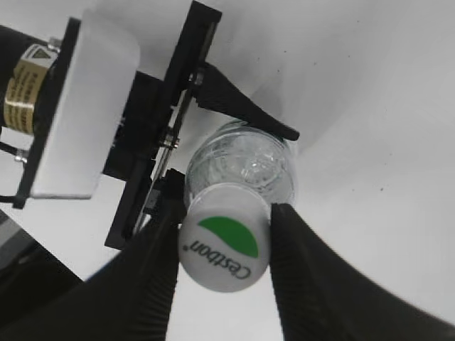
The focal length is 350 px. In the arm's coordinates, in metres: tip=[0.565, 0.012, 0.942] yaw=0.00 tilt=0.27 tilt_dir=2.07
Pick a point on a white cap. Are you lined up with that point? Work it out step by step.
White cap: at (225, 231)
Where the gripper would land: (225, 230)
Error right in the image ~ 0.000 m
Error up in the image ~ 0.004 m
Image right, in the arm's axes = (cos(yaw), sin(yaw)) = (cos(0.00), sin(0.00)) = (1.000, 0.000)
Image up, in the arm's axes = (-sin(yaw), cos(yaw)) = (0.000, 1.000)
Move = error right * image right + error up * image up = 0.000 * (1.000, 0.000) + 0.004 * (0.000, 1.000) = (0.000, 0.004) m
New position = tip + move = (0.565, 0.012) + (0.000, 0.004) = (0.565, 0.016) m
Distance to move = sqrt(0.000**2 + 0.004**2) = 0.004 m
Lined up (within 0.02 m)? 0.004 < 0.02, so yes
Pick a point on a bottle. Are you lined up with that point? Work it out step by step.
Bottle: at (240, 172)
Where the gripper would land: (225, 230)
Error right in the image ~ 0.002 m
Error up in the image ~ 0.009 m
Image right, in the arm's axes = (cos(yaw), sin(yaw)) = (cos(0.00), sin(0.00)) = (1.000, 0.000)
Image up, in the arm's axes = (-sin(yaw), cos(yaw)) = (0.000, 1.000)
Move = error right * image right + error up * image up = 0.002 * (1.000, 0.000) + 0.009 * (0.000, 1.000) = (0.002, 0.009) m
New position = tip + move = (0.565, 0.012) + (0.002, 0.009) = (0.567, 0.021) m
Distance to move = sqrt(0.002**2 + 0.009**2) = 0.009 m
Lined up (within 0.02 m)? 0.009 < 0.02, so yes
